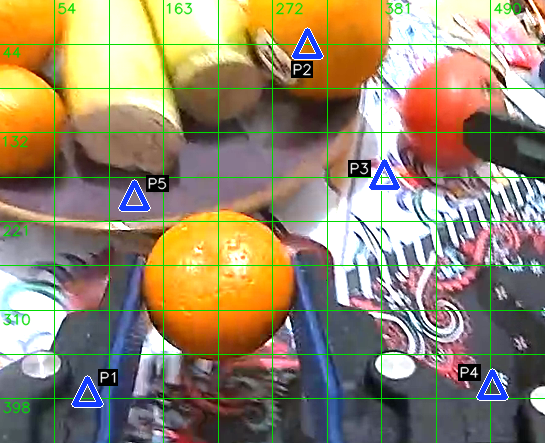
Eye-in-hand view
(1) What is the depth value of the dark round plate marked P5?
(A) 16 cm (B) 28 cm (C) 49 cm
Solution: (A) 16 cm
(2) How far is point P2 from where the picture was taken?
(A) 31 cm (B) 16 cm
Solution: (B) 16 cm
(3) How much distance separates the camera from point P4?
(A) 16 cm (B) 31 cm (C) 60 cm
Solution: (A) 16 cm
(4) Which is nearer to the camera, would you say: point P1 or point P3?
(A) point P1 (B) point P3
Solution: (A) point P1
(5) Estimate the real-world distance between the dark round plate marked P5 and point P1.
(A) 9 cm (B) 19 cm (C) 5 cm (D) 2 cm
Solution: (A) 9 cm
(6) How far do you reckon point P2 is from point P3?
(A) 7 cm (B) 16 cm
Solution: (A) 7 cm
